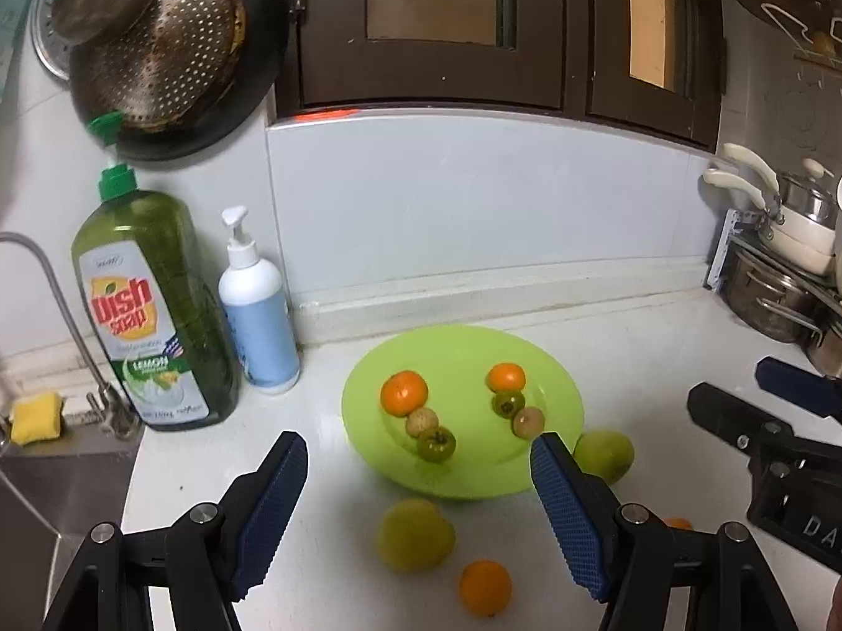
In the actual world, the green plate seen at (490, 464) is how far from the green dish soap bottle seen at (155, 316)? 29.3 cm
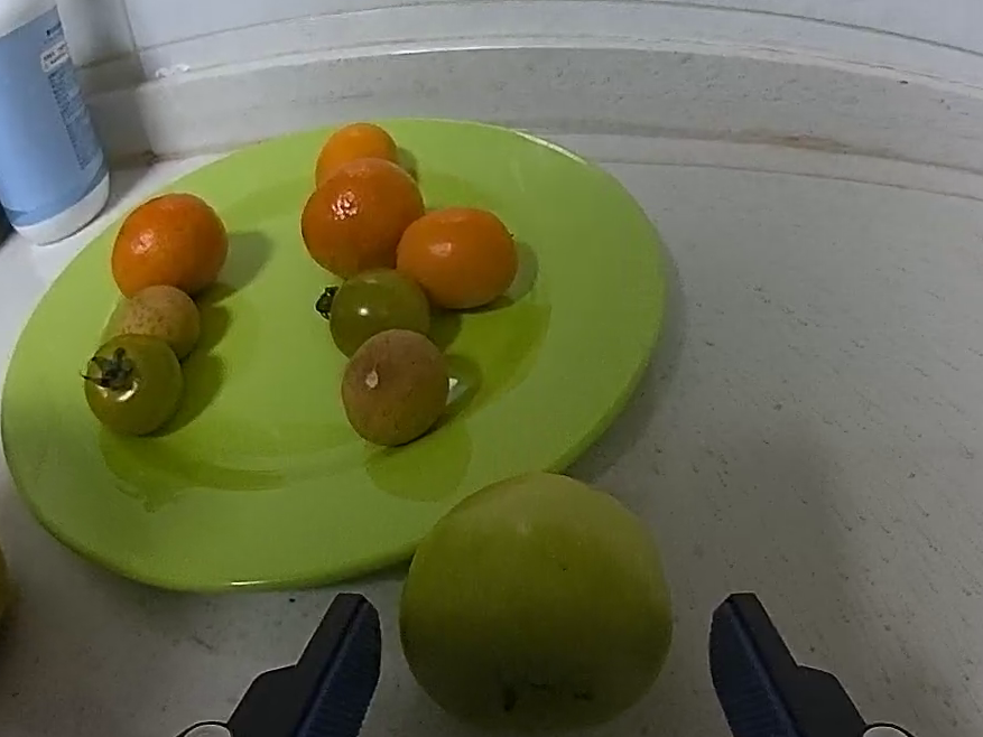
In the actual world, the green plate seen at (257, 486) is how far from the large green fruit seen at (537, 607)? 9.4 cm
